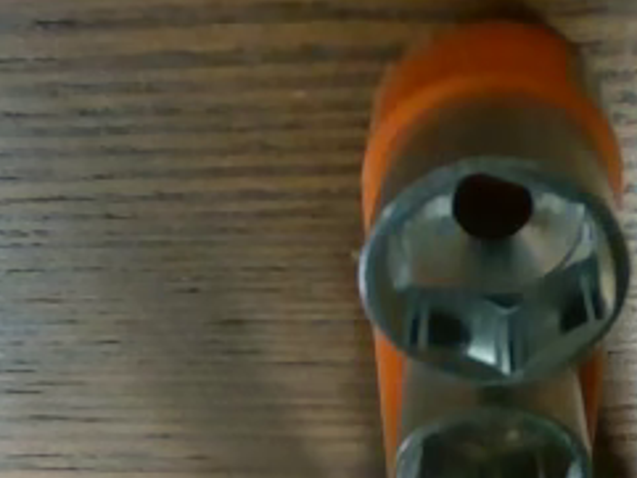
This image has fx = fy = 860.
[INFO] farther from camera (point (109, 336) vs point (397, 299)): point (109, 336)
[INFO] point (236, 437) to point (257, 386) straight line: 8 millimeters
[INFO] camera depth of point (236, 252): 79 millimeters
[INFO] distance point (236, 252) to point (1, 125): 21 millimeters
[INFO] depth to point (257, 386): 87 millimeters
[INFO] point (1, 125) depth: 76 millimeters
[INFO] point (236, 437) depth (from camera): 91 millimeters
